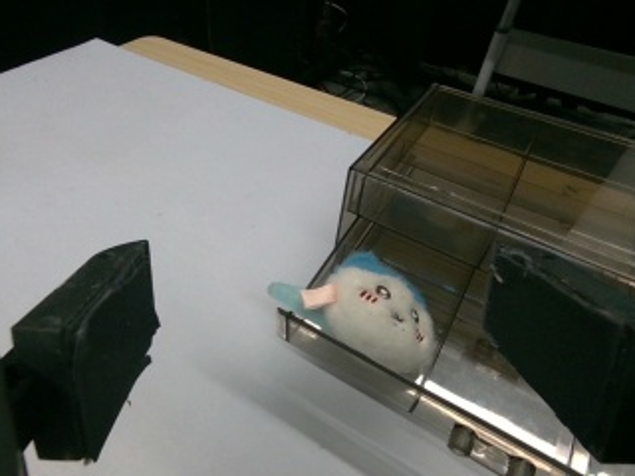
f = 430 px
> Of the point at [350, 348] and the point at [251, 248], which one is farther from the camera?
the point at [251, 248]
> What is the depth value of the point at [16, 112]? No need to be exact.
approx. 0.43 metres
> Give me the range from the camera to the point at [487, 199]. No need to be exact.
approx. 0.32 metres
